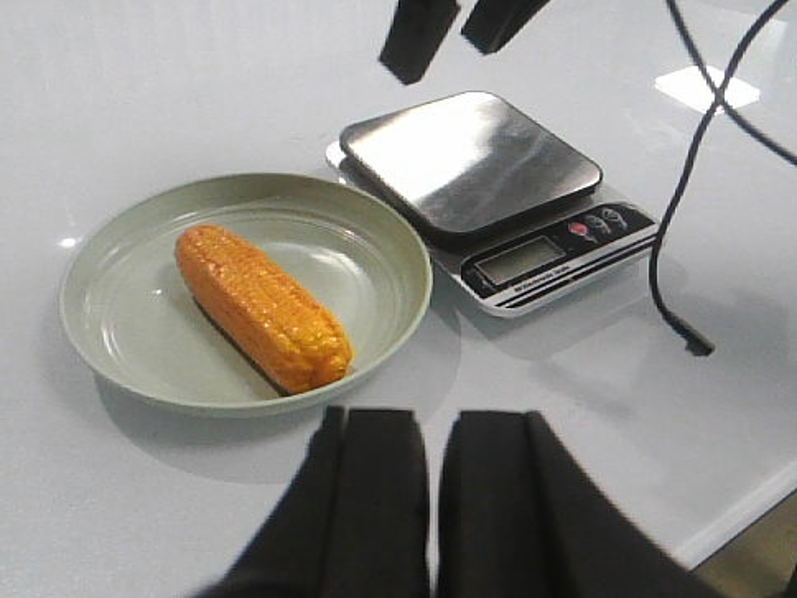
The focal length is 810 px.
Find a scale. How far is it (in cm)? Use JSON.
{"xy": [512, 211], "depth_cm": 48.8}
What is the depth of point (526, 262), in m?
0.47
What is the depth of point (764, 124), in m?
0.68
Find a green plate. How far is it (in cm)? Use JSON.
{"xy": [132, 322], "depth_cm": 43.4}
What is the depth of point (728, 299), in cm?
49.9
